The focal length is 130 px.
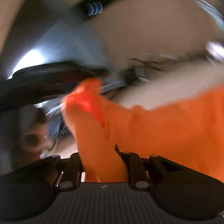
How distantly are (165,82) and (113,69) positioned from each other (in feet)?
0.673

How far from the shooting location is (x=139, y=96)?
0.369 metres

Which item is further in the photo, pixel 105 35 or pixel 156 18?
pixel 105 35

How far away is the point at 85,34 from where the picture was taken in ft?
1.243

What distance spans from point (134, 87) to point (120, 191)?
15.35 inches

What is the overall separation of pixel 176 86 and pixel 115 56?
9.34 inches

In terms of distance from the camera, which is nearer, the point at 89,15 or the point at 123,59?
the point at 89,15

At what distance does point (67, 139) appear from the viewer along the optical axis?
1.441 feet

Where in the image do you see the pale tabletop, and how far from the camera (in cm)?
[154, 86], 36.1 cm

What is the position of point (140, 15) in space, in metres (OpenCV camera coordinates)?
(0.089, -0.290, 0.304)

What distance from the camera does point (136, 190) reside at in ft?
0.174

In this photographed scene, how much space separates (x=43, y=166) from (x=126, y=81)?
40.3cm

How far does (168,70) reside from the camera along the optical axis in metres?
0.369

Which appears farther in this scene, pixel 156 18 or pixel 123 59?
pixel 123 59

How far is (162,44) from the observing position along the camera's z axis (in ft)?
1.147

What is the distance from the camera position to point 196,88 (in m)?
0.260

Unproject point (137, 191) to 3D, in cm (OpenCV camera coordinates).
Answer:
(1.3, 3.7, 5.2)

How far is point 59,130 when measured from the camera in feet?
1.515
